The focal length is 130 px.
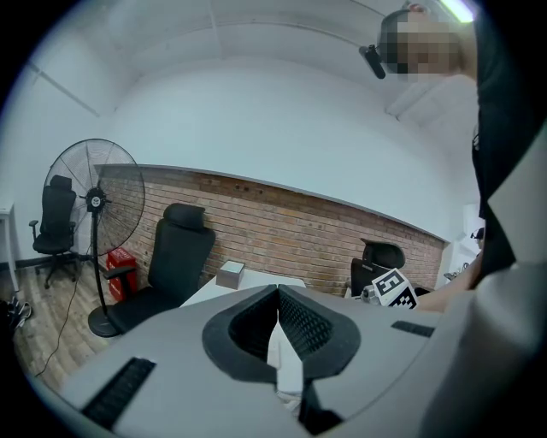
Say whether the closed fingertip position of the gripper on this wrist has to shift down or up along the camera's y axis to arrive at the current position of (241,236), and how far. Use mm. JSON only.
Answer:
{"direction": "down", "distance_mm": 80}

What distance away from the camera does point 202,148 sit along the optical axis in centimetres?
87.0

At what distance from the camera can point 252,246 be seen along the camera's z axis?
1000 millimetres

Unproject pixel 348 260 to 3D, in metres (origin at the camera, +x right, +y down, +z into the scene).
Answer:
(0.646, 0.368, 1.048)

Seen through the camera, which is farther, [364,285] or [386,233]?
[386,233]

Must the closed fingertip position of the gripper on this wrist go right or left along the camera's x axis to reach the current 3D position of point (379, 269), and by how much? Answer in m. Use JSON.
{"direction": "right", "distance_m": 0.590}

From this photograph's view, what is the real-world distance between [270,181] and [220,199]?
1.433 feet

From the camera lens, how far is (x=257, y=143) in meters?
0.899

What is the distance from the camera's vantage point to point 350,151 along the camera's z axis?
0.951 meters

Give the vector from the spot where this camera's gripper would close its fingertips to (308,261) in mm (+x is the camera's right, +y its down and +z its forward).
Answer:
(253, 292, 914)

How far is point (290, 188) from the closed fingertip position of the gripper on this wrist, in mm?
867

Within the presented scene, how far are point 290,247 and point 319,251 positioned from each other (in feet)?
0.823

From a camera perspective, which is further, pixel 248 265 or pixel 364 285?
pixel 248 265

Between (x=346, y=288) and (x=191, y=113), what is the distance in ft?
7.193

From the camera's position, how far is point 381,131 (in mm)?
995

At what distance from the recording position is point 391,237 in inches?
43.24

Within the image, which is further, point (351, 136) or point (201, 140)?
point (351, 136)

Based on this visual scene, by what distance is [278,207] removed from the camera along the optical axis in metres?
1.025

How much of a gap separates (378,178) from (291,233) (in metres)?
0.934

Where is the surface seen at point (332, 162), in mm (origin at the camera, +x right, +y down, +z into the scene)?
(450, -454, 934)

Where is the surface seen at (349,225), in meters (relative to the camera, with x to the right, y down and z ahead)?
(0.656, 0.051, 1.062)

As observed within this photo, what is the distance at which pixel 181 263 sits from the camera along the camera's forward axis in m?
0.792

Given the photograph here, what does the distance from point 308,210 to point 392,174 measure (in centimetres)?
96.7

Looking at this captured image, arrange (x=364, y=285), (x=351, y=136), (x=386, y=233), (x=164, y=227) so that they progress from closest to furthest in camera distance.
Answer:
(x=364, y=285) → (x=164, y=227) → (x=351, y=136) → (x=386, y=233)

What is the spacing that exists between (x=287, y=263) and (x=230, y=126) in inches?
48.07

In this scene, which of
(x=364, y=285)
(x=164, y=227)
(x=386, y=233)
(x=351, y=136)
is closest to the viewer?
(x=364, y=285)

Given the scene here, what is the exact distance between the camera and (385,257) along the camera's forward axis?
609 millimetres
